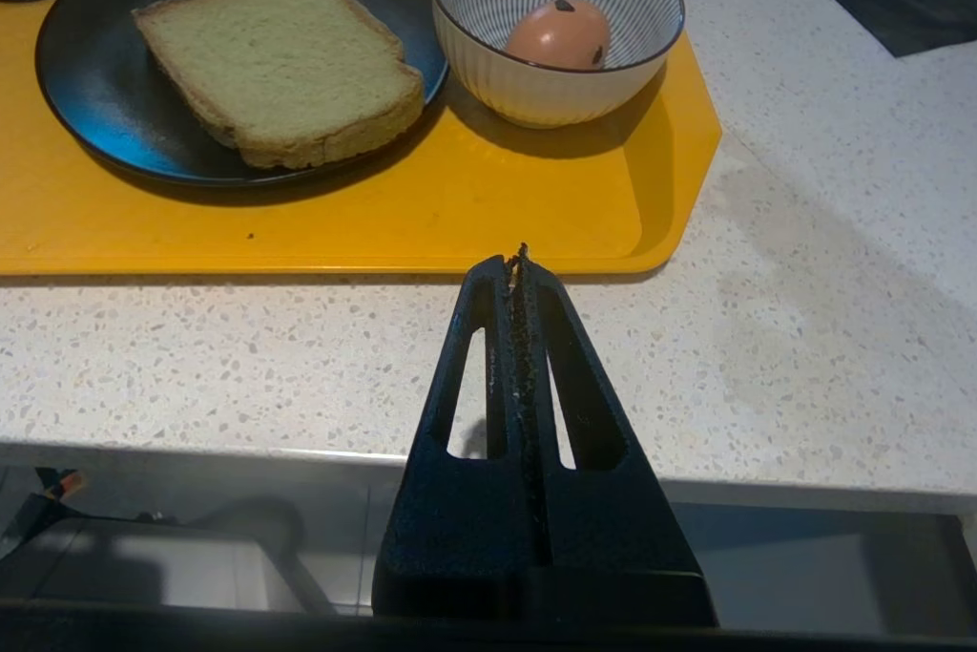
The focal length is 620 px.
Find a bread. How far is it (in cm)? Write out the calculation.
Location: (280, 58)
Edges: (185, 98), (398, 40)
Size in the image = sqrt((398 - 185)^2 + (98 - 40)^2) = 221 px
True size ≈ 10.0 cm
Depth = focal length * true size / size in the image = 620 * 10.0 / 221 = 28.1 cm
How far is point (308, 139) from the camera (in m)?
0.261
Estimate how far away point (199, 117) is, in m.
0.266
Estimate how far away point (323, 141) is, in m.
0.264
